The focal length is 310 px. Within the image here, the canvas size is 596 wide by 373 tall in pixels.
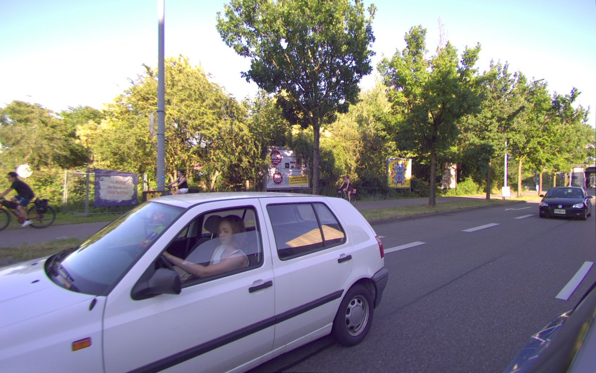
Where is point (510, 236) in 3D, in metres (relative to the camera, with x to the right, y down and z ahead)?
(6.08, 1.43, 8.67)

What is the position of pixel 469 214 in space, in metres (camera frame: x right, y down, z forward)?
(8.43, 1.43, 14.77)

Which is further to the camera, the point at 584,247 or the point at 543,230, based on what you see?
the point at 543,230

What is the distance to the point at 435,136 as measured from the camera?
17868 millimetres

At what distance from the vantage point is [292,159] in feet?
70.5

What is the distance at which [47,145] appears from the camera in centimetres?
1915

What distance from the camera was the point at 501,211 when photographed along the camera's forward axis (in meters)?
16.1

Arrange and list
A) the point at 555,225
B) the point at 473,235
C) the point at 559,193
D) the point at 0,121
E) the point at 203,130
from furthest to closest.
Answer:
the point at 0,121
the point at 559,193
the point at 203,130
the point at 555,225
the point at 473,235

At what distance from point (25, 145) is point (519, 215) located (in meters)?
26.1

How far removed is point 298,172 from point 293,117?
9.24 m

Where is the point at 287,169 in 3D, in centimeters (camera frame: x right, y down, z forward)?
(-47, -86, 2124)

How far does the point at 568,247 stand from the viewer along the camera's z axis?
7171 millimetres

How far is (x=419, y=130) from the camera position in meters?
17.0

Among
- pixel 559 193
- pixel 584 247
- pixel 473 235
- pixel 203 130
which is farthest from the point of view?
pixel 559 193

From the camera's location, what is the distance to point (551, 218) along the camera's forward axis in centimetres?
1302

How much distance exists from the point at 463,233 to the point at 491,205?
1348 centimetres

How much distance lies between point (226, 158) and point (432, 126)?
38.7 ft

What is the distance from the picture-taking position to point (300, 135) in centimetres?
2201

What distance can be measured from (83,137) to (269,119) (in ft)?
32.2

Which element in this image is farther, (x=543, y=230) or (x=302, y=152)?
(x=302, y=152)

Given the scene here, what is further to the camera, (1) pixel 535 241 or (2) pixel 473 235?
(2) pixel 473 235

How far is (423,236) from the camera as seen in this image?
875cm

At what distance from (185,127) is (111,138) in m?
3.29
